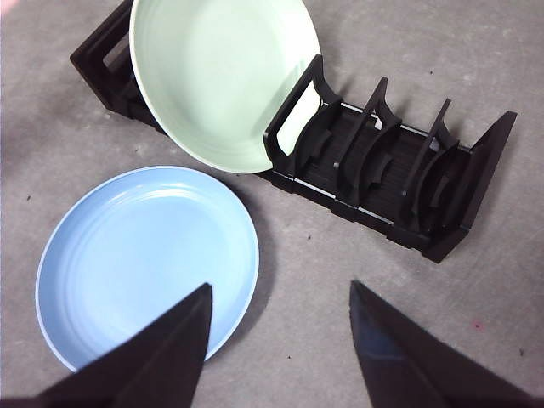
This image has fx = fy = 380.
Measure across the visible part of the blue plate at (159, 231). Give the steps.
Physical size ≈ 19.4 cm
Opposite edges: (38, 275), (258, 255)
Apparent size = sqrt((258 - 38)^2 + (275 - 255)^2) = 221 px
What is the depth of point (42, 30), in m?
0.52
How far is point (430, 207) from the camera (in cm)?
35.4
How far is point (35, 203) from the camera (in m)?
0.41
